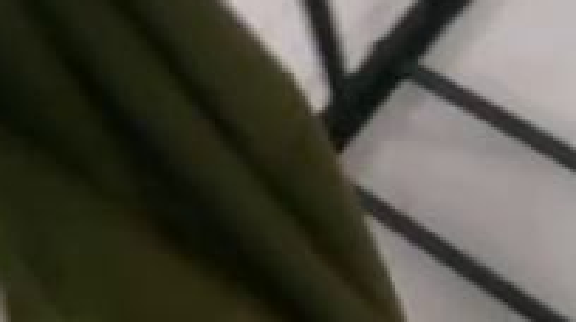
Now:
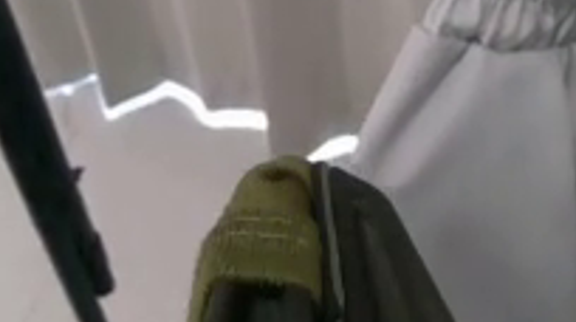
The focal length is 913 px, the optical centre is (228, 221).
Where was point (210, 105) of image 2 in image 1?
out of view
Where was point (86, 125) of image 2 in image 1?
out of view
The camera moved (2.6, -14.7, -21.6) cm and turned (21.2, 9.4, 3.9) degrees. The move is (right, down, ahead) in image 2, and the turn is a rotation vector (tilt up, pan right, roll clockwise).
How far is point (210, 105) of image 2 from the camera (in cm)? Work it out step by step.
Match in image 1: out of view, so can't triangulate
Depth: about 165.1 cm
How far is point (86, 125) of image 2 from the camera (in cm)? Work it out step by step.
Match in image 1: out of view, so can't triangulate
Depth: about 172.3 cm
